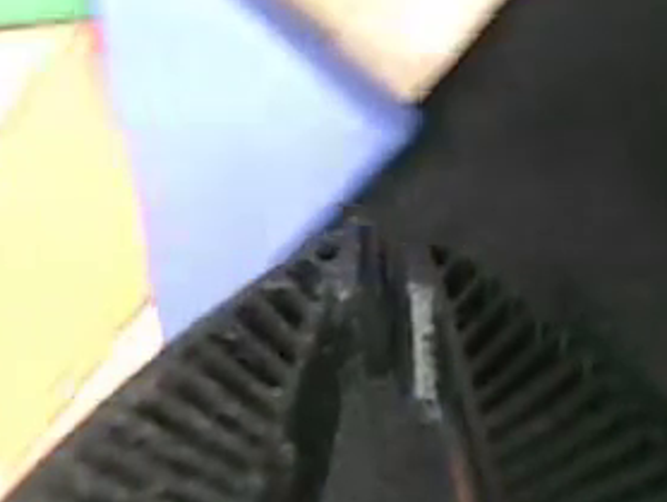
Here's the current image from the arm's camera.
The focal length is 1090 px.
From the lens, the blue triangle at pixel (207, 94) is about 13.3 centimetres away.
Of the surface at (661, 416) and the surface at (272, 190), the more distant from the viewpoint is the surface at (272, 190).
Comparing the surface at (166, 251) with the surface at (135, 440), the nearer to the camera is the surface at (135, 440).
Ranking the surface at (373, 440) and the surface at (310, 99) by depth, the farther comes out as the surface at (373, 440).
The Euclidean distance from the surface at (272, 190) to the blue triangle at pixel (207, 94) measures 1.5 centimetres.
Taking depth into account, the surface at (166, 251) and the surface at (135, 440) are 5.1 centimetres apart.
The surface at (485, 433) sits 9.9 centimetres from the camera.
